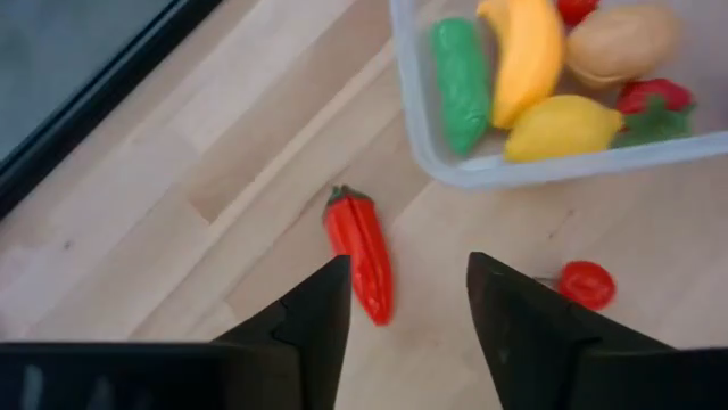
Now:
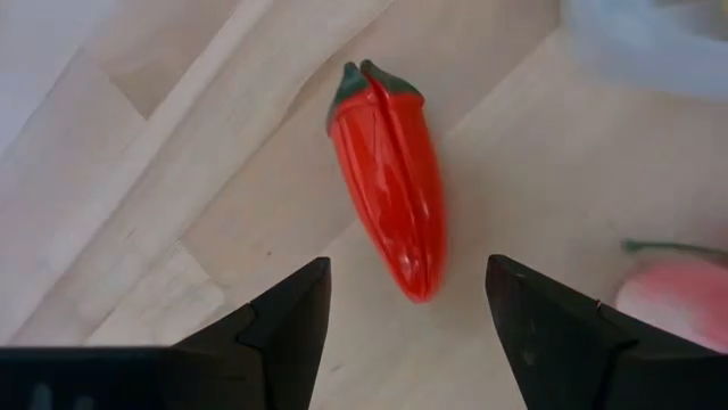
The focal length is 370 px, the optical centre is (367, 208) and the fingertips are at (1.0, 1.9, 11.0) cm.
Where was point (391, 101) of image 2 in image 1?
[357, 204]
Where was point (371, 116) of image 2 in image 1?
[346, 212]
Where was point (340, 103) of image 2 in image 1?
[330, 206]
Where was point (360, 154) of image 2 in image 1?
[341, 234]
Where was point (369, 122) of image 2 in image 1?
[345, 216]
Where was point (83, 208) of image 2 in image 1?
[158, 281]
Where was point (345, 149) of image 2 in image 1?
[333, 232]
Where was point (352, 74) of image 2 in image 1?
[336, 192]
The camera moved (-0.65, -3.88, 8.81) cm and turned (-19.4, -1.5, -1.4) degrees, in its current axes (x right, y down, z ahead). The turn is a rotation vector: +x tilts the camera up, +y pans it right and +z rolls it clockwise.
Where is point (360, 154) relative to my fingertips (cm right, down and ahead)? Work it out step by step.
In image 1: (341, 234)
Lens distortion: small
Without the rotation = (341, 234) rotated by (19.4, 1.5, 1.4) degrees = (351, 106)
Shift in y = 106 - 154 = -48 px
Pixels from centre = 106 - 208 = -102 px
Depth = (focal length × move down - pixels from centre × move ahead) / shift = (370 × (-3.88) - (-102) × 8.81) / (-48) = (-1435.6 - (-898.62)) / (-48) = -536.98 / (-48) = 11.2 cm
Right of the camera = (x - centre x) × depth / focal length = (360 - 367) × 11.2 / 370 = -0.2 cm
Down from the camera = (y - centre y) × depth / focal length = (154 - 208) × 11.2 / 370 = -1.6 cm
From the fingertips = (right, down, depth) - fingertips = (-0.2, -1.6, 11.2) - (1.0, 1.9, 11.0) = (-1.2, -3.5, 0.2) cm
If I closed now, would that point be between the fingertips? no
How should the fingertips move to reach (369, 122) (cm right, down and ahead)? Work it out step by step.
In image 1: (345, 216)
Lens distortion: small
Without the rotation = (345, 216) rotated by (19.4, 1.5, 1.4) degrees = (355, 86)
Shift in y = 86 - 122 = -36 px
Pixels from centre = 86 - 208 = -122 px
Depth = (focal length × move down - pixels from centre × move ahead) / shift = (370 × (-3.88) - (-122) × 8.81) / (-36) = (-1435.6 - (-1074.82)) / (-36) = -360.78 / (-36) = 10.0 cm
Right of the camera = (x - centre x) × depth / focal length = (369 - 367) × 10.0 / 370 = 0.1 cm
Down from the camera = (y - centre y) × depth / focal length = (122 - 208) × 10.0 / 370 = -2.3 cm
From the fingertips = (right, down, depth) - fingertips = (0.1, -2.3, 10.0) - (1.0, 1.9, 11.0) = (-0.9, -4.2, -1.0) cm
If I closed now, would that point be between the fingertips? no
